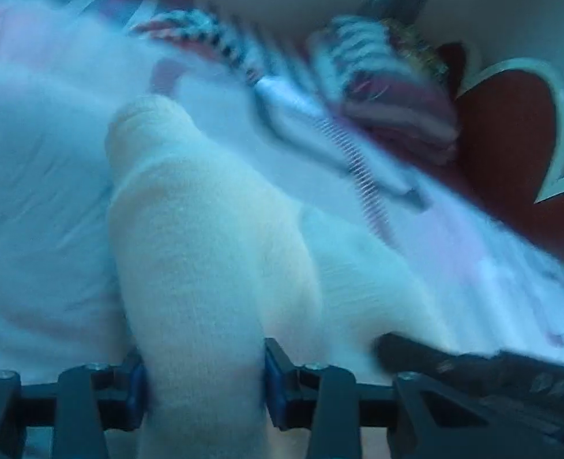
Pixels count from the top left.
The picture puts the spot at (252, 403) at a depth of 123 millimetres.
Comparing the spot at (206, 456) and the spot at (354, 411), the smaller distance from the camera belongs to the spot at (354, 411).
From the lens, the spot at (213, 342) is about 124 millimetres away.
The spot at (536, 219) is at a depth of 1314 millimetres.
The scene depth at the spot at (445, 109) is 1467 millimetres.
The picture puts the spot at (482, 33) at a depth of 1800 millimetres.
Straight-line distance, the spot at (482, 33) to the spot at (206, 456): 2233 millimetres.
